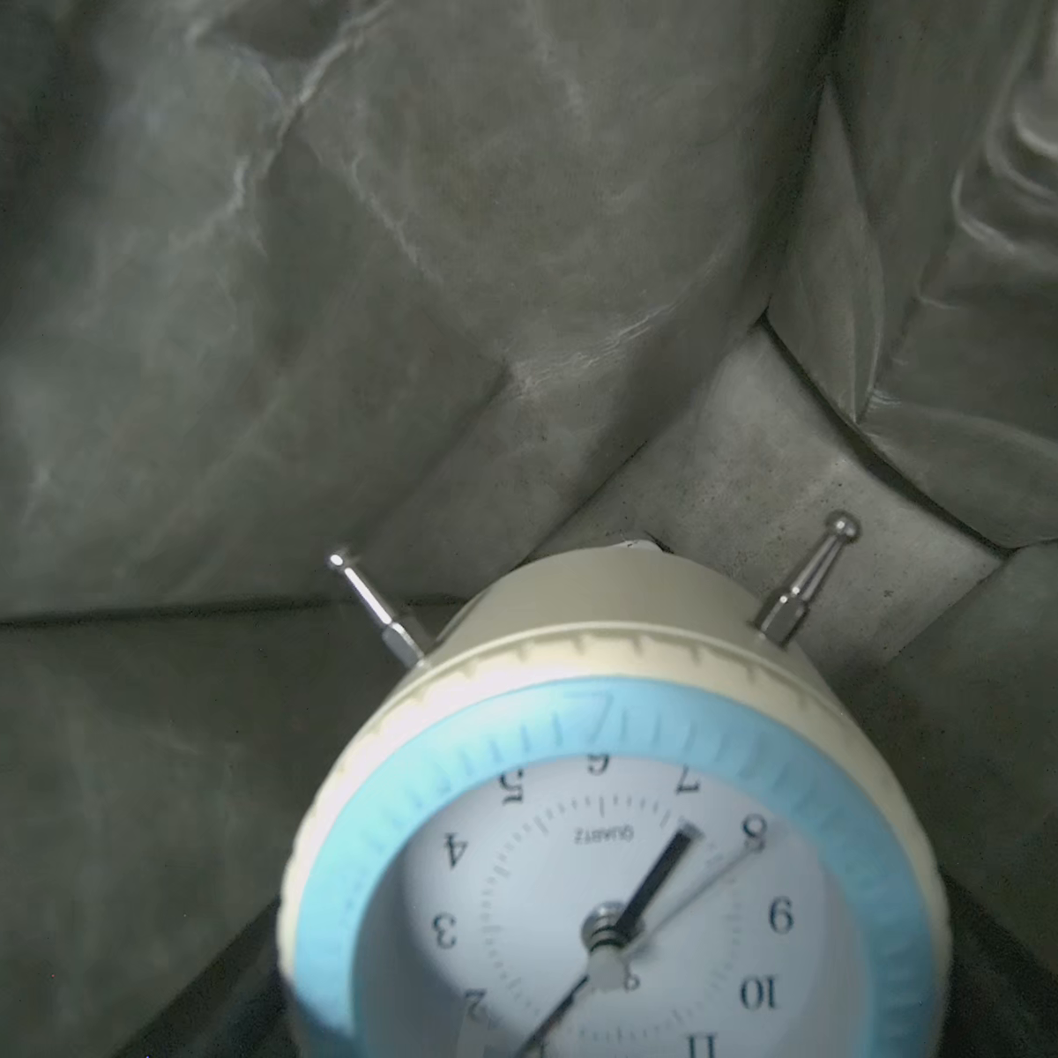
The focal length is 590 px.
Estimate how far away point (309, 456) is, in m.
0.153
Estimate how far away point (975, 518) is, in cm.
24.9
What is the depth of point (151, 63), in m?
0.084
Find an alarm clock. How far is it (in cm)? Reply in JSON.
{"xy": [603, 869], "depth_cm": 7.8}
